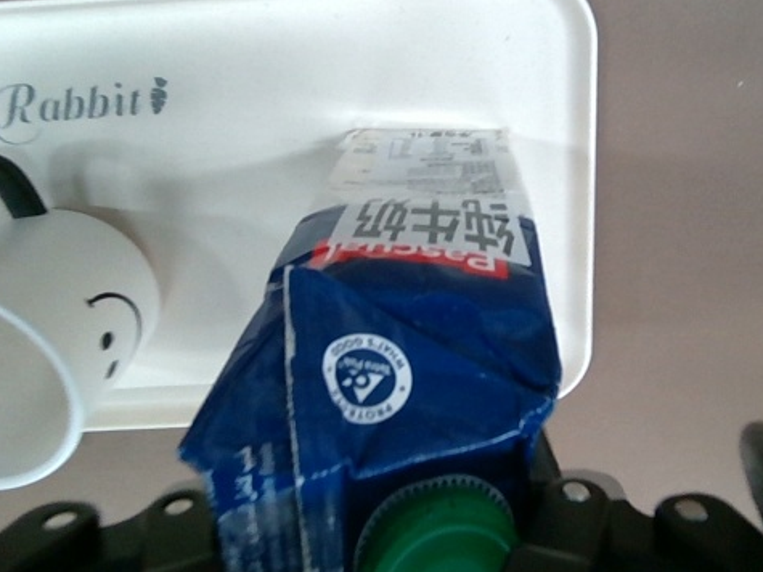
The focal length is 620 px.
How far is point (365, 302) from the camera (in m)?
0.129
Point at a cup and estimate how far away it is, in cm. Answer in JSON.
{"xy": [45, 302], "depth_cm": 23.2}
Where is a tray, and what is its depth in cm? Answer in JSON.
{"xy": [183, 116], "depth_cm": 27.8}
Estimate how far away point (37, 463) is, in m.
0.244
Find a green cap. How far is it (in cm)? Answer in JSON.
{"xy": [440, 535], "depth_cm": 10.4}
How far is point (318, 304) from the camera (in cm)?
12.6
